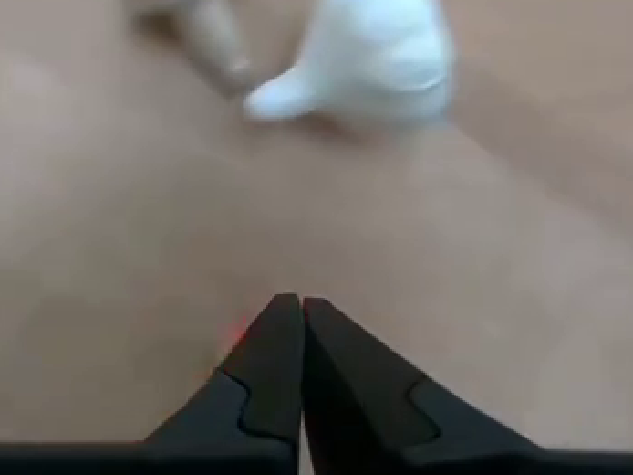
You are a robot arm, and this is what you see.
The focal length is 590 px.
Between the spot at [394, 194] and the garlic bulb at pixel [373, 50], the one more in the foreground is the garlic bulb at pixel [373, 50].
The range from the camera to the spot at [489, 117] is 6.1 in.
The distance from the spot at [394, 194] to the spot at [15, 95] is 3.6 in.
Measured from the camera, the spot at [15, 95] is 4.9 in away.
The camera sees the spot at [207, 84] at a depth of 5.3 in.
Of the spot at [281, 30] and the spot at [413, 37], the more remote from the camera is the spot at [281, 30].
The range from the camera to the spot at [221, 22] is 5.2 in.
